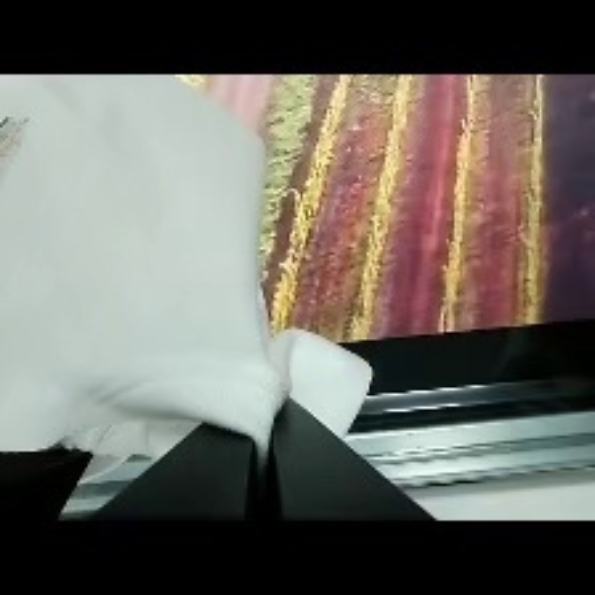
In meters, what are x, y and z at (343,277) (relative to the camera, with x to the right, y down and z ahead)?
(0.053, -0.033, 0.375)

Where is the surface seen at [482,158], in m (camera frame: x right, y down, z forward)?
(0.133, -0.103, 0.364)

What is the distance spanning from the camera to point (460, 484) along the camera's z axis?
40.0cm

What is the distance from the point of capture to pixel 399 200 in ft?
1.21

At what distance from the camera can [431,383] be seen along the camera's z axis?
39.1cm

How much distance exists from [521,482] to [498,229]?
165 millimetres

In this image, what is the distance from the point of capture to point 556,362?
386 millimetres

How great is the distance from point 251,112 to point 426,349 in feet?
0.59

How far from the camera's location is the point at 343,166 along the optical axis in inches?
14.41

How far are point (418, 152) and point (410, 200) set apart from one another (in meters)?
0.03

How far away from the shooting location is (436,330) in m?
0.38

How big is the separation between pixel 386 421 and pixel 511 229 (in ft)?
0.46

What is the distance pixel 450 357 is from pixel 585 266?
97 millimetres

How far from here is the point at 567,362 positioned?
1.266 ft

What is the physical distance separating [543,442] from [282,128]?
0.848ft

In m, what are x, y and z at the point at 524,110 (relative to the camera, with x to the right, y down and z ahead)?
(0.157, -0.130, 0.361)

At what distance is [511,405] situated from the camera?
15.45 inches

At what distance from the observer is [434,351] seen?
1.262 ft
